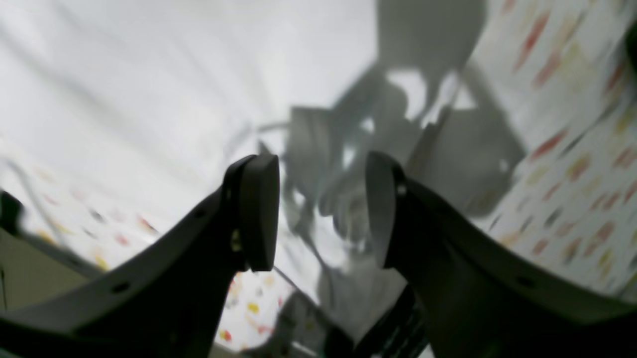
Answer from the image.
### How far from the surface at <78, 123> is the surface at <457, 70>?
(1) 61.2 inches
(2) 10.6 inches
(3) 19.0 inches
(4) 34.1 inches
2

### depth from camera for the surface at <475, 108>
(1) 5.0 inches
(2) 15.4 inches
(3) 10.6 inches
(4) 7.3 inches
4

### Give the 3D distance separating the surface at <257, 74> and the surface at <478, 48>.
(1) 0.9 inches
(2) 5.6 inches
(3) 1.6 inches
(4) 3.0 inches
2

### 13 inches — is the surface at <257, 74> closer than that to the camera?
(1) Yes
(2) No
1

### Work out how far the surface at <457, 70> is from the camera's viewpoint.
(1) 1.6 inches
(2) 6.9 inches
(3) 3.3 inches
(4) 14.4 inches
2

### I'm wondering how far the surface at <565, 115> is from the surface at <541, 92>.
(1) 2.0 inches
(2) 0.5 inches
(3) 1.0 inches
3

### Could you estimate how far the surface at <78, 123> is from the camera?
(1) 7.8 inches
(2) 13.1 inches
1

